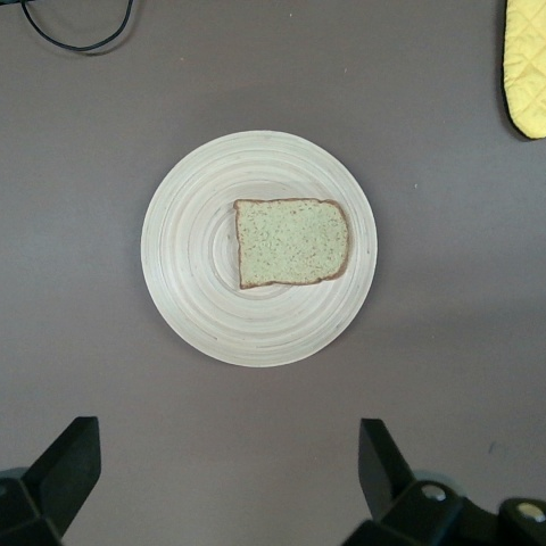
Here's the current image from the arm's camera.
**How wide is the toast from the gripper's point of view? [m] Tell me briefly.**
Around 0.142 metres across.

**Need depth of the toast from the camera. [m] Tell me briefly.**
About 0.565 metres.

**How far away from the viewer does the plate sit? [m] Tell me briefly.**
Roughly 0.592 metres.

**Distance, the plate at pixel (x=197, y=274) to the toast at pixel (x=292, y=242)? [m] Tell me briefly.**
Straight line: 0.135 metres.

